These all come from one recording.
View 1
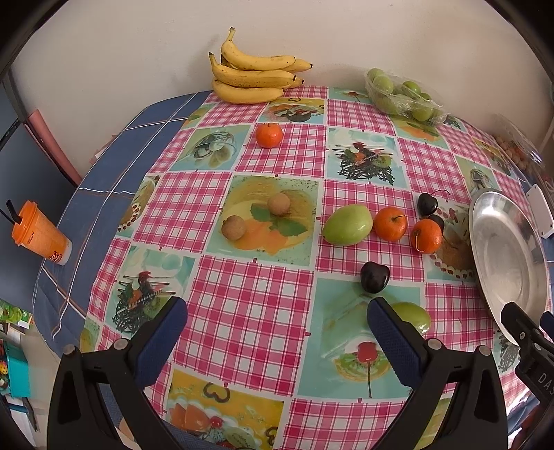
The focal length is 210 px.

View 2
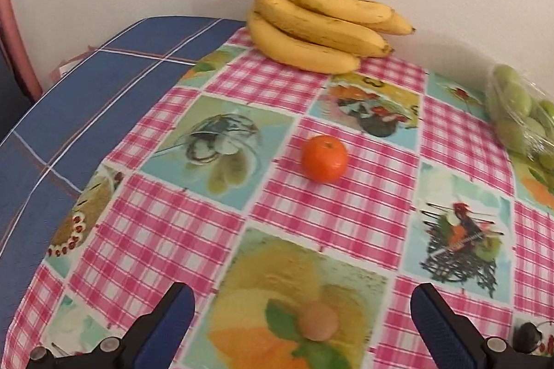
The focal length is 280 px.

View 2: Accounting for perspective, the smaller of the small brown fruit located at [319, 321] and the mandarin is the small brown fruit.
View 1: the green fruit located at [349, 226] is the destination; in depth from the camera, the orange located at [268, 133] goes closer
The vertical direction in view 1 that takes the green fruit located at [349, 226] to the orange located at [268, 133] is up.
